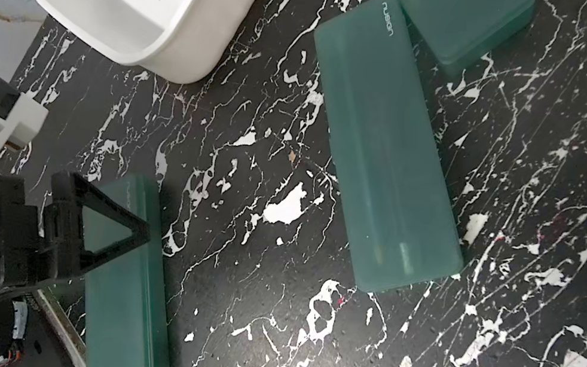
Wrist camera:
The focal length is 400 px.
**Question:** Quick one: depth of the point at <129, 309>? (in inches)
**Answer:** 14

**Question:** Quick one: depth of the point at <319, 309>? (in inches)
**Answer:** 11

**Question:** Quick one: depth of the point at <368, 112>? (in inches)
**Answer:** 11

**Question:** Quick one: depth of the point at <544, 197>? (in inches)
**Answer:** 9

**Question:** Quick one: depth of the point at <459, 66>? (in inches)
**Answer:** 11

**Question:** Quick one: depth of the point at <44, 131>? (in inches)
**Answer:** 20

